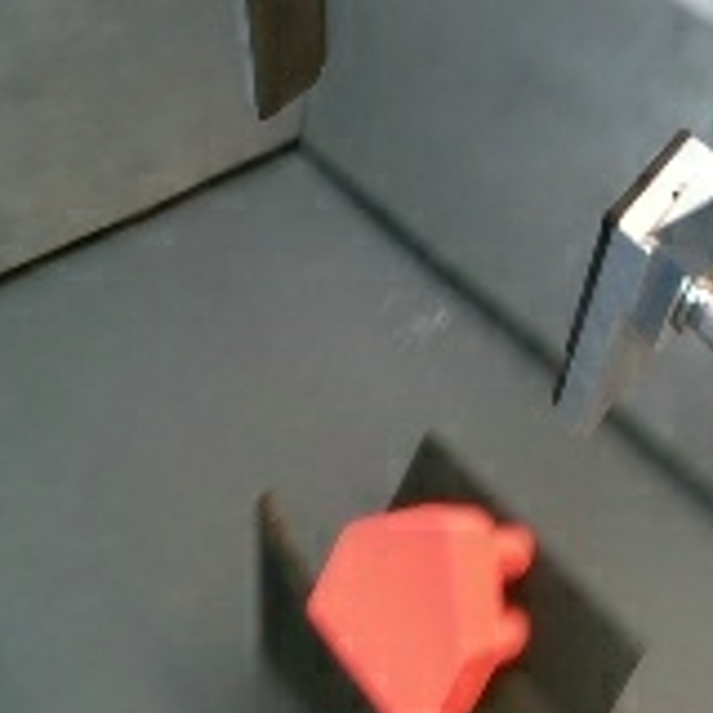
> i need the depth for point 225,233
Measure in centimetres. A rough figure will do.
48
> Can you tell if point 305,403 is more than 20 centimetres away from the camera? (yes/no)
Yes
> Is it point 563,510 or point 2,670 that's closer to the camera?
point 2,670
